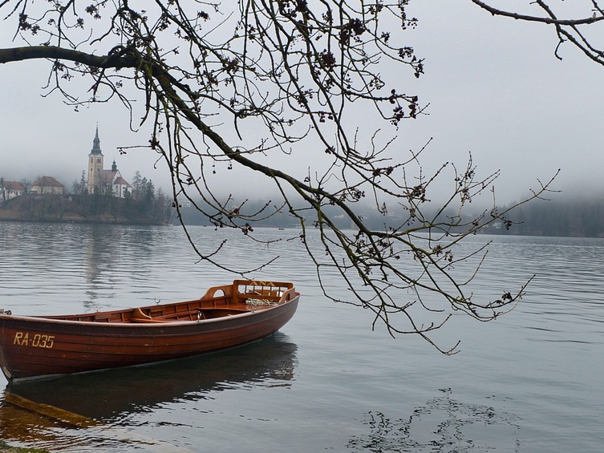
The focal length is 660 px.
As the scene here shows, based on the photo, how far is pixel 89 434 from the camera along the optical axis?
9428mm

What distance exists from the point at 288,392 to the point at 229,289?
25.5 feet

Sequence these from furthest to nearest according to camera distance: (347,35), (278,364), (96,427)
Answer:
(278,364) > (96,427) > (347,35)

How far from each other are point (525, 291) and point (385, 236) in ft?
113

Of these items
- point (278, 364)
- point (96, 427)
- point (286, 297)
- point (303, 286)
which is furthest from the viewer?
point (303, 286)

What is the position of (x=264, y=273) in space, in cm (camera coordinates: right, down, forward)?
(-238, 297, 4109)

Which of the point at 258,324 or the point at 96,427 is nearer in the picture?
the point at 96,427

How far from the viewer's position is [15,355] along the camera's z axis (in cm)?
1264

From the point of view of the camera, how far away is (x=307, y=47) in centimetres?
486

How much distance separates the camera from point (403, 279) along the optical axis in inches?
185

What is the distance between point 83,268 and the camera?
39.4 meters

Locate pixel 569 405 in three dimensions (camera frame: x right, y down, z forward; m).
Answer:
(5.42, 3.63, 13.45)

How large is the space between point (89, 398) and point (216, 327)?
14.3ft

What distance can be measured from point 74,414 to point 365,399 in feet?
18.7

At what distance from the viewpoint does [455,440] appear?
10690mm

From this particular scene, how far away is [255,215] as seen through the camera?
16.3 ft

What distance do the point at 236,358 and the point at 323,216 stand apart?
13170 millimetres

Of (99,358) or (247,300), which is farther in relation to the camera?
(247,300)

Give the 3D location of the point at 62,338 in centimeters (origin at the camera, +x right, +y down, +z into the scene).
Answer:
(-478, 224, 1297)

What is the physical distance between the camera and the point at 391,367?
1644 centimetres

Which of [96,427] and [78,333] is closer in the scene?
[96,427]

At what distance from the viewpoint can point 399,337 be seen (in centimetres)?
2066

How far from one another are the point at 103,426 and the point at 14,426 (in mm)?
1274
